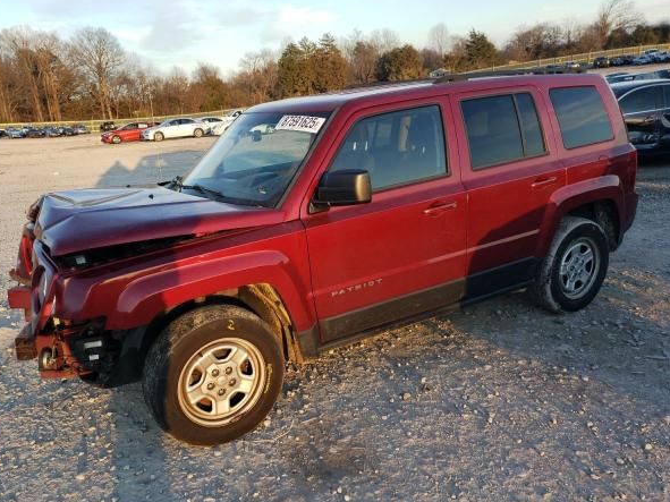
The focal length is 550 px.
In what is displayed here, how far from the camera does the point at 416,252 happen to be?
3.82m

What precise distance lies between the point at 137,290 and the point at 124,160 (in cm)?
2082

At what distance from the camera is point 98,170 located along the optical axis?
18.6 meters

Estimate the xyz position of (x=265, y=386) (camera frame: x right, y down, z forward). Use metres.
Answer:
(-0.42, 0.83, 3.34)

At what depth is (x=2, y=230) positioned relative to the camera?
9343 mm

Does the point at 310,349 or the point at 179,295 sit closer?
the point at 179,295

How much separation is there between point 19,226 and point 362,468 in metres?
8.89

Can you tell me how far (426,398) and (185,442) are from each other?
5.12ft

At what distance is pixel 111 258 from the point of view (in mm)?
2986

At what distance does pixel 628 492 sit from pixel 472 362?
1.49m

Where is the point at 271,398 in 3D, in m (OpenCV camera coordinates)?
(-0.39, 0.91, 3.37)

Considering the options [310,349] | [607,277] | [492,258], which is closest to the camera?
[310,349]

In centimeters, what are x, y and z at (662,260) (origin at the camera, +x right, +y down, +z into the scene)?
(354, 10, 600)

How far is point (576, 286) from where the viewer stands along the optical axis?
483 cm

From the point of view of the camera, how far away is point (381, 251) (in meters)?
3.66

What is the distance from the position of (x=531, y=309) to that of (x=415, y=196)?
193cm

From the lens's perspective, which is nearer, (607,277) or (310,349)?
(310,349)

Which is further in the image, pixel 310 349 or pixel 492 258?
pixel 492 258

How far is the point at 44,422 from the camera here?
3577 mm

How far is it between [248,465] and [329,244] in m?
1.38

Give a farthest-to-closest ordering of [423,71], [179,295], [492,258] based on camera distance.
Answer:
[423,71] > [492,258] > [179,295]

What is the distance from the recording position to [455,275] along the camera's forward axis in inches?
160

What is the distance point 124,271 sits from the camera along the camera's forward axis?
292 cm
